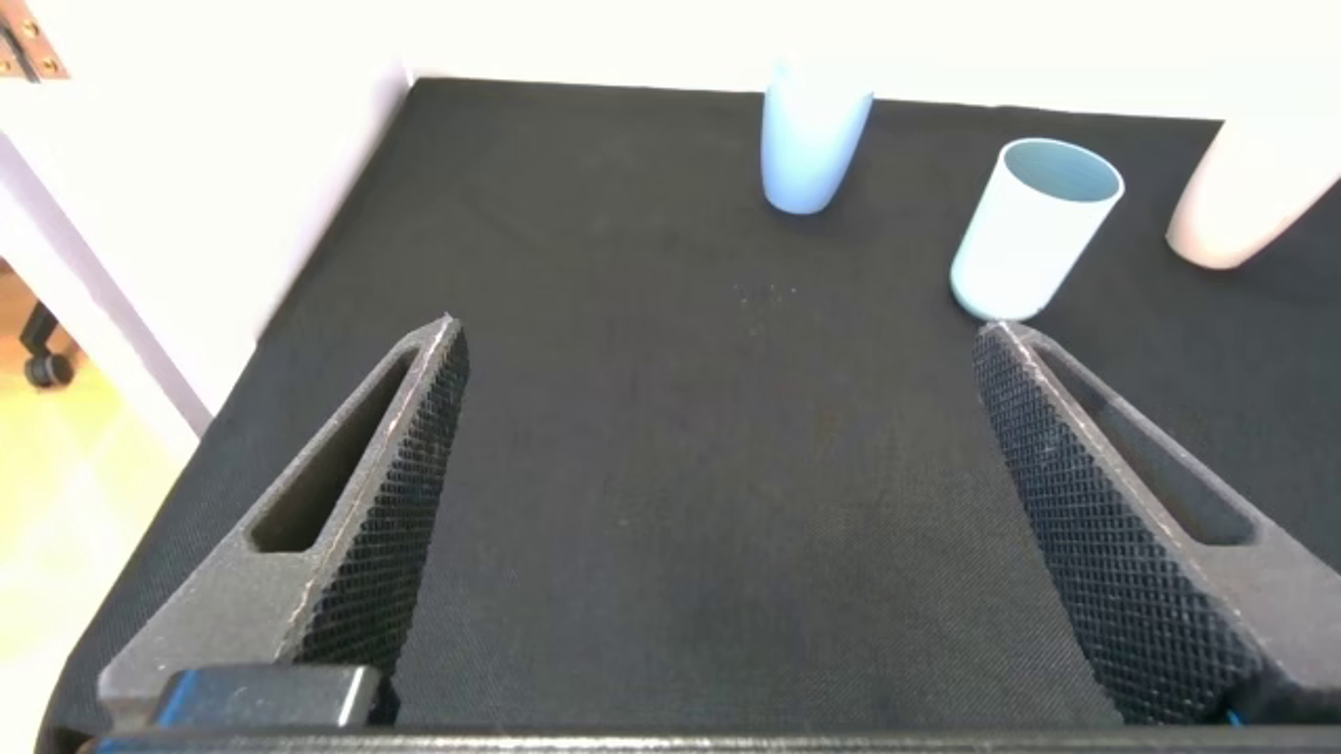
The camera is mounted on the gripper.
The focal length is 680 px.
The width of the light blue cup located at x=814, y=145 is 67 millimeters.
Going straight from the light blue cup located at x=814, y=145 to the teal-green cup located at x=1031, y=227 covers 157 millimeters.
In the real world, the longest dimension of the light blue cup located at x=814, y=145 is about 107 millimeters.
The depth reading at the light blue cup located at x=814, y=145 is 476 millimeters.
